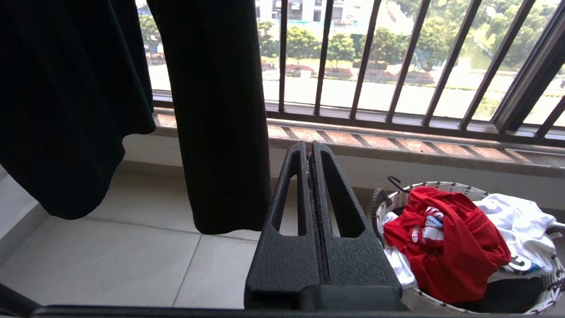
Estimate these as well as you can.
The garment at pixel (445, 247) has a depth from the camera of 557 millimetres.
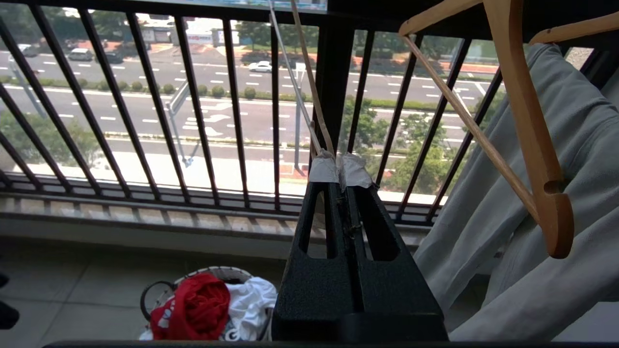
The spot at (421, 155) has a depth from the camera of 1078 millimetres.
